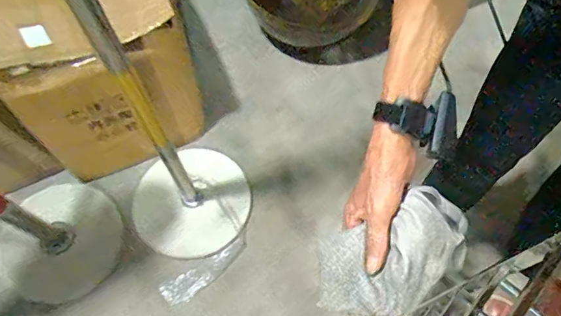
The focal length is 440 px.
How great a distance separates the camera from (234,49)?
4.733 feet

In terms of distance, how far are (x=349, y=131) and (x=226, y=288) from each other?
51.8 centimetres

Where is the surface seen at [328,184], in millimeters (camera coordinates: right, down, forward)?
(132, 71, 1166)

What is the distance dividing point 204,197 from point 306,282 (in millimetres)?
345

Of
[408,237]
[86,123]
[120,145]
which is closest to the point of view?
[408,237]

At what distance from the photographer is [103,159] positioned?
1.17 m

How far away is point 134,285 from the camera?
109.5 centimetres

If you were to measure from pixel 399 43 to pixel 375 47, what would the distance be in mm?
944

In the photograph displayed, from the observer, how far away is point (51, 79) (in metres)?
0.90

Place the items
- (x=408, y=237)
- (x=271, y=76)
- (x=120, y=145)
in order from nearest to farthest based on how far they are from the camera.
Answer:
1. (x=408, y=237)
2. (x=120, y=145)
3. (x=271, y=76)

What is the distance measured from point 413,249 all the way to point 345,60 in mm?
1014

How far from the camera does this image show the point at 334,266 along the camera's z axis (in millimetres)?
454

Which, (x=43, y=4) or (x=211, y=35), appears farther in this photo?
(x=211, y=35)

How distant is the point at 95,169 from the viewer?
3.863ft

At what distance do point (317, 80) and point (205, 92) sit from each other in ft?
1.09

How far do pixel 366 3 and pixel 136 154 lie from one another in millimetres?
746

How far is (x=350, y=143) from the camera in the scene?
1.19 m

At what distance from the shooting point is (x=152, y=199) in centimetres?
123.8

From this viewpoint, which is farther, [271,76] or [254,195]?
[271,76]

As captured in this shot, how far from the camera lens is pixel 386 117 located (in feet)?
1.48

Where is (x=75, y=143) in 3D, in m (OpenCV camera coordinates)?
(-0.456, -0.030, 1.054)

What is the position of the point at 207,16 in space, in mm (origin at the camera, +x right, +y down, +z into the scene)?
(-230, -461, 1514)

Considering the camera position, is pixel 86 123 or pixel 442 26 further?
pixel 86 123
